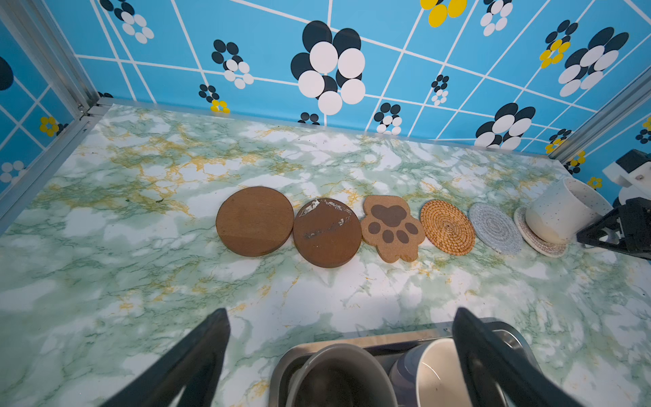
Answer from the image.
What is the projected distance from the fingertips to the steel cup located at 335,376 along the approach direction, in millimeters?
75
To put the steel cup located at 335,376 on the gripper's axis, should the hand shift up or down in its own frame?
down
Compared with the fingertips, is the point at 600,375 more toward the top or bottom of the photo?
bottom
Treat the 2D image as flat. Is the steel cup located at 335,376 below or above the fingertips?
below
